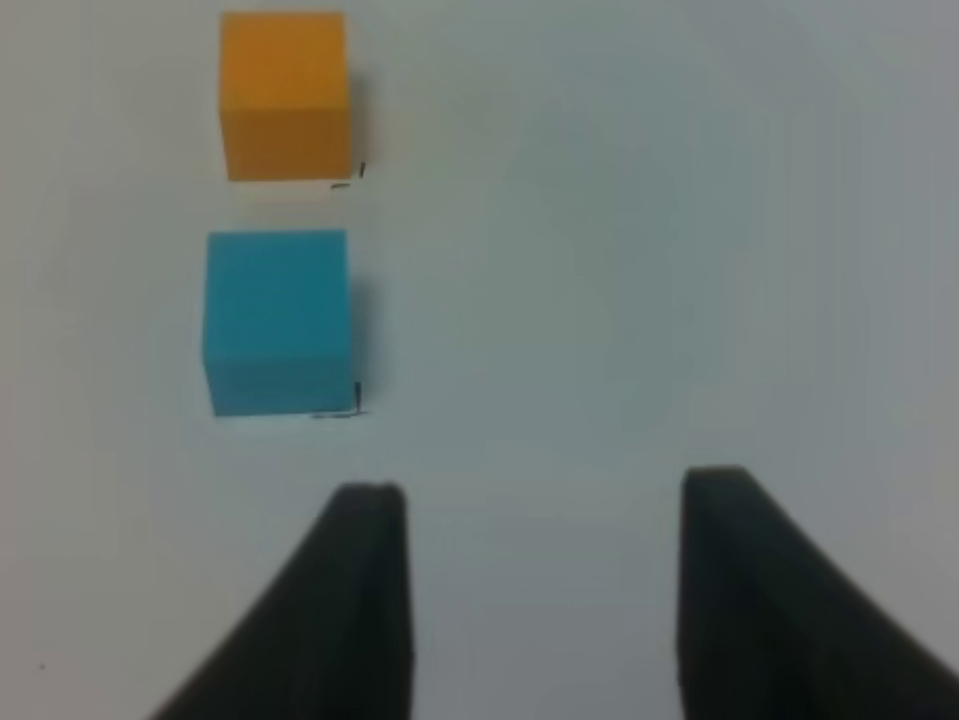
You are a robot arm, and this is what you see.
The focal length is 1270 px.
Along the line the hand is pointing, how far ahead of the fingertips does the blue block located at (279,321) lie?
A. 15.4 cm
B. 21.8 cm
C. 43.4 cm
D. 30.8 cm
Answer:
B
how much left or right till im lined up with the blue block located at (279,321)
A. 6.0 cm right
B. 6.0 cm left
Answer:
B
